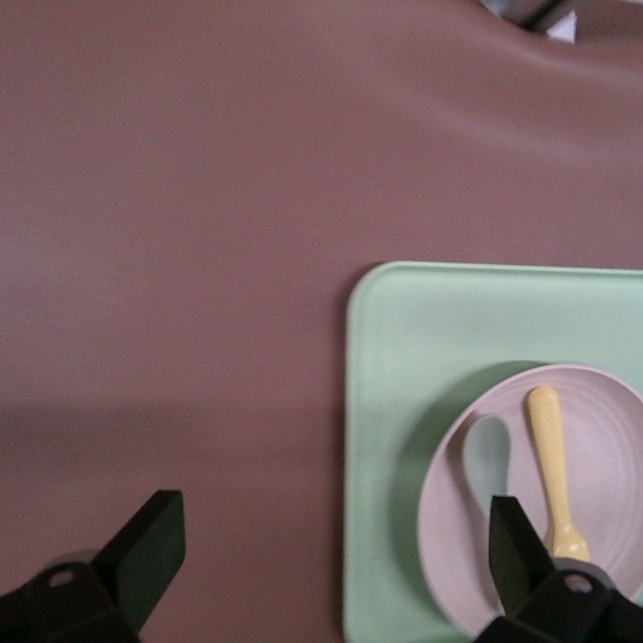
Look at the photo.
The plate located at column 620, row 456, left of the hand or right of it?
right
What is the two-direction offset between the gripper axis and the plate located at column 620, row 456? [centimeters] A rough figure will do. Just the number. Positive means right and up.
19, -5
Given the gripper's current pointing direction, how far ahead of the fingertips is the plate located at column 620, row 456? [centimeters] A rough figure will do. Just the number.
21
